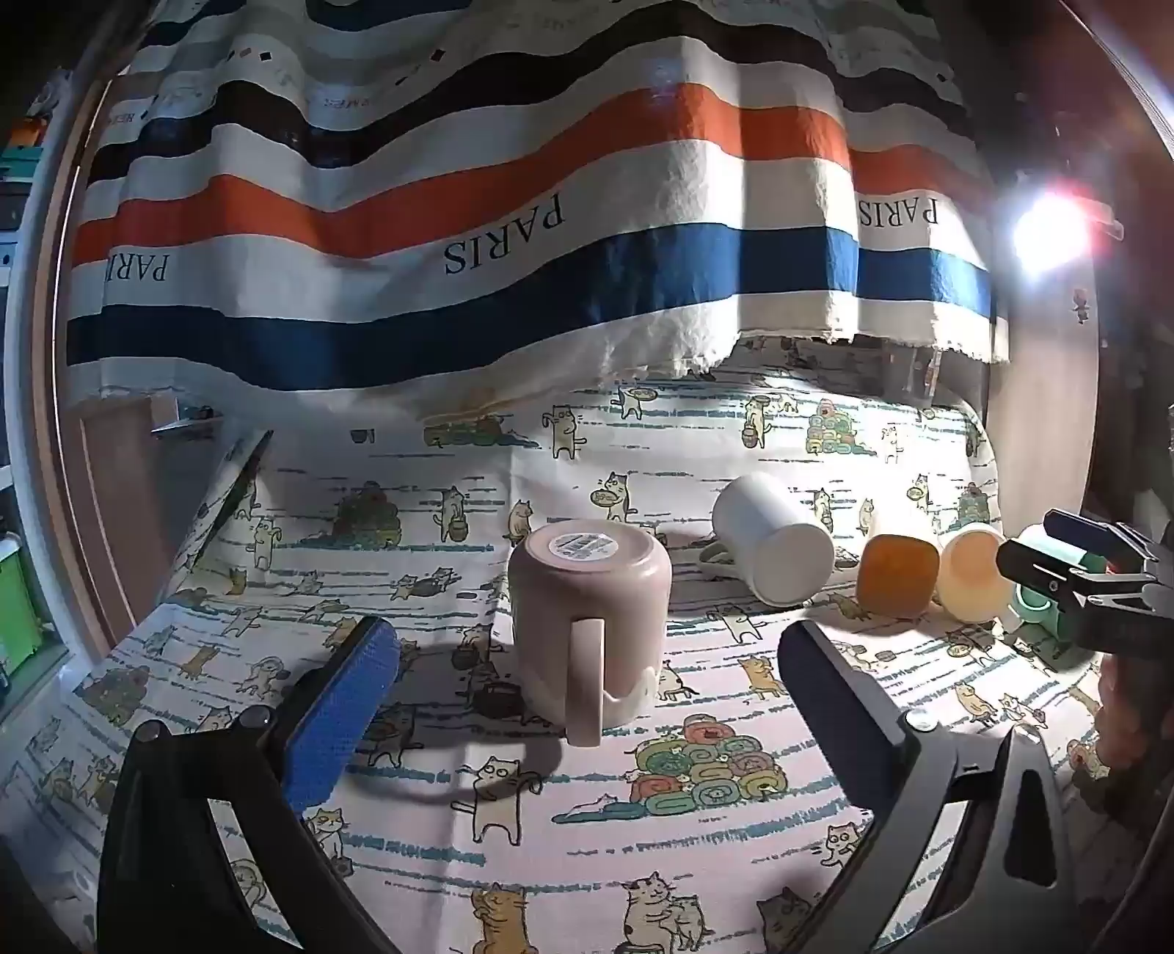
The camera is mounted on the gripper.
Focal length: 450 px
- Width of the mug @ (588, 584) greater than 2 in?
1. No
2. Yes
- 2
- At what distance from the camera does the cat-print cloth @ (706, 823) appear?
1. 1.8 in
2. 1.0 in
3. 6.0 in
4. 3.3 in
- 3
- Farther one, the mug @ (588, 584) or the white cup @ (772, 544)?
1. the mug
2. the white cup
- 2
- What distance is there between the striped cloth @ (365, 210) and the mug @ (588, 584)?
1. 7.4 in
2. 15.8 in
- 2
